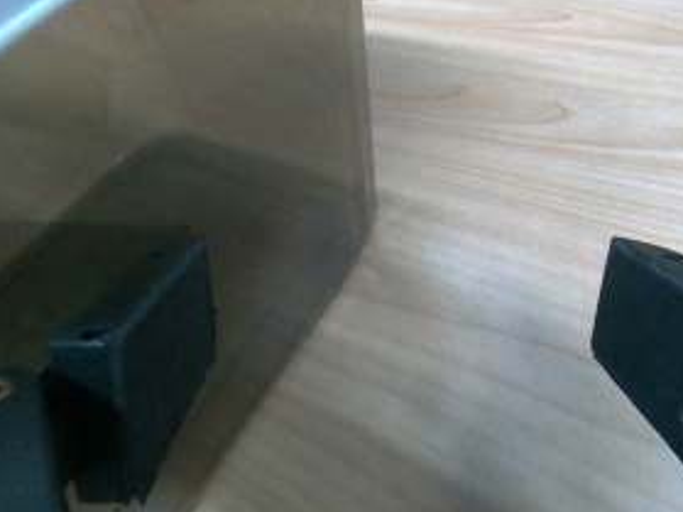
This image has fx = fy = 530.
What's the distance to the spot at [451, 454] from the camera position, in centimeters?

It's 13.5cm away.

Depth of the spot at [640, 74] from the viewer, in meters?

0.201m.

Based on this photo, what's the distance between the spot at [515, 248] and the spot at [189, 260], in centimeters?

They're about 11.2cm apart.

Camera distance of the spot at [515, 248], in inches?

It's 6.5in away.

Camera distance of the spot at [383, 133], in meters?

The spot at [383, 133] sits about 0.209m away.

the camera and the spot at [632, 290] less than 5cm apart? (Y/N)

N

